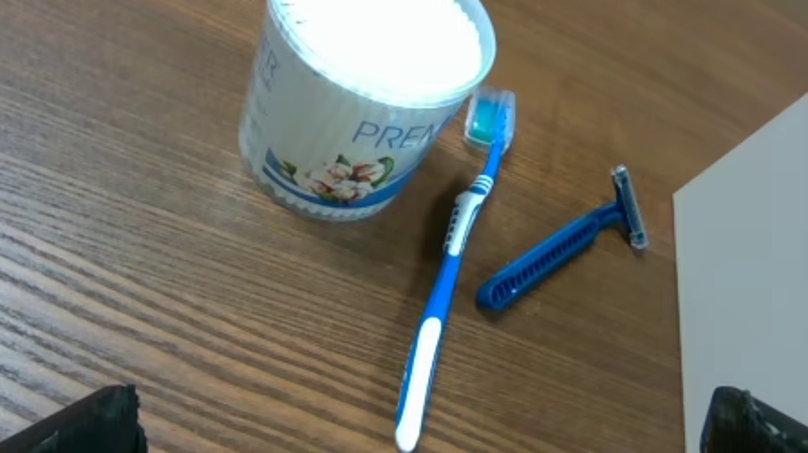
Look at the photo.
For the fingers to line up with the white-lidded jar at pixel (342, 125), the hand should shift 2.7 cm to the left.
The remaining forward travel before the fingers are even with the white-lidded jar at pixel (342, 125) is 11.3 cm.
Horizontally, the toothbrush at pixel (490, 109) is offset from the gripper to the right.
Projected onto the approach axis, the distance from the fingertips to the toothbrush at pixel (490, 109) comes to 22.2 cm.
